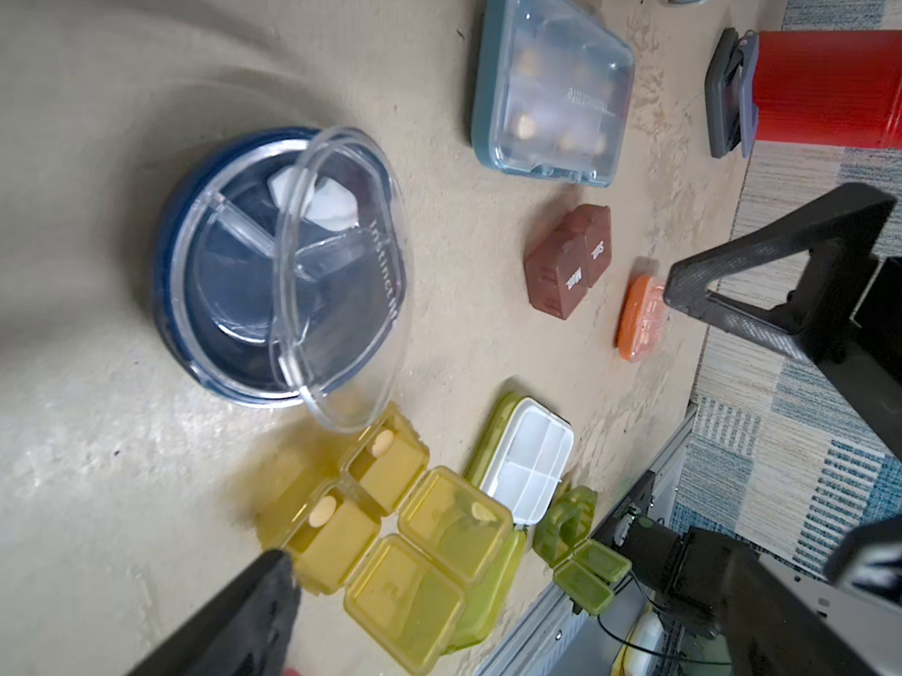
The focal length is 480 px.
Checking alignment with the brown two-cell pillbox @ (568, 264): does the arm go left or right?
Right.

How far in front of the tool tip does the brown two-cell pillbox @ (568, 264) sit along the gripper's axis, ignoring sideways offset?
Approx. 163 mm.

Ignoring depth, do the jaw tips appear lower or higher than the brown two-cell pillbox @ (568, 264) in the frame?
Lower.

